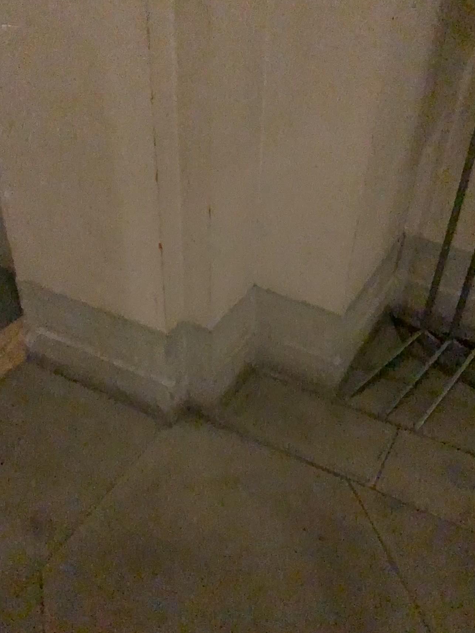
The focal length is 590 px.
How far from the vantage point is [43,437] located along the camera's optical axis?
5.87 feet

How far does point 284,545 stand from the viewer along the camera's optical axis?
152 cm

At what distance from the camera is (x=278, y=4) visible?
1338 mm

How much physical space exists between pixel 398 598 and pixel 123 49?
139 centimetres

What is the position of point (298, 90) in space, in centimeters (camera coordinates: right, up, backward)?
(15, 55, -145)

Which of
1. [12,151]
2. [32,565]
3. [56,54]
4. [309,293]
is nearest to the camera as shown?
[56,54]

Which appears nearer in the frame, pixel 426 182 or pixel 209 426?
pixel 209 426

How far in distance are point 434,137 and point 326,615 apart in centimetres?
145

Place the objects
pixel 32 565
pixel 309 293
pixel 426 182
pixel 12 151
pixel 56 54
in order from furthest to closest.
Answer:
pixel 426 182, pixel 309 293, pixel 12 151, pixel 32 565, pixel 56 54

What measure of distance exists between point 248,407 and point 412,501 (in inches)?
22.6

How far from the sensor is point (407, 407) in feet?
6.31

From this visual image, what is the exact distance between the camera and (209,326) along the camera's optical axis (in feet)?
5.61

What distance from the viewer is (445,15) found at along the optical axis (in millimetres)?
1676

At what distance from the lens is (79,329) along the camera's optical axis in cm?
184

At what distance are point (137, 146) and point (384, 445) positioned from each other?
112cm

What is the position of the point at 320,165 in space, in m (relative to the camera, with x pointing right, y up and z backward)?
(0.22, 0.39, -1.54)

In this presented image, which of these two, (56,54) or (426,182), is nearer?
(56,54)

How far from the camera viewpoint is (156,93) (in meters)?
1.31

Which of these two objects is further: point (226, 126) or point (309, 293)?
point (309, 293)

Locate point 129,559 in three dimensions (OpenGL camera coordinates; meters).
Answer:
(-0.27, -0.60, -1.48)

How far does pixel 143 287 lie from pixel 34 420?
1.94 feet

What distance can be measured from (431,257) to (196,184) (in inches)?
42.1

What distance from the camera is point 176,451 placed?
1771mm
